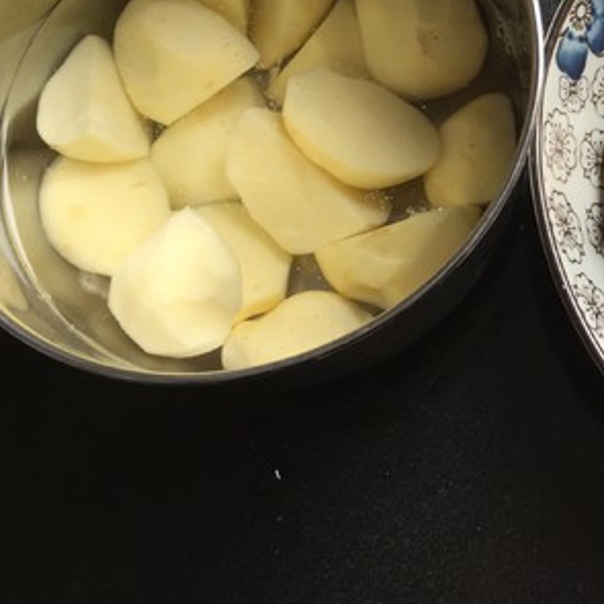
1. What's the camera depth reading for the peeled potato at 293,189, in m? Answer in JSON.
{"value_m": 0.548}
